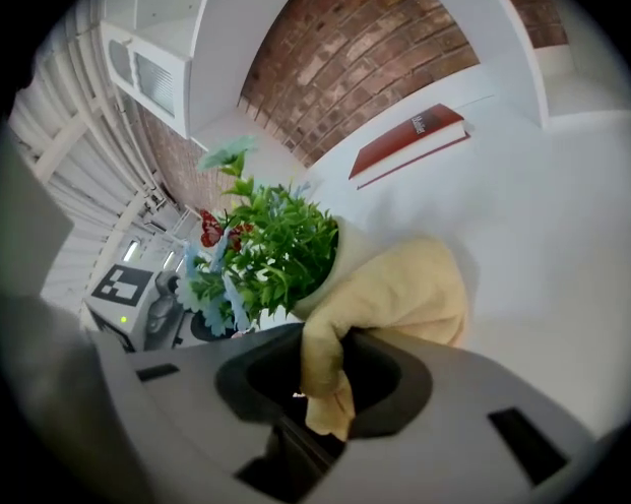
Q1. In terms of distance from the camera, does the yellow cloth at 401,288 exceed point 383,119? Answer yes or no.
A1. No

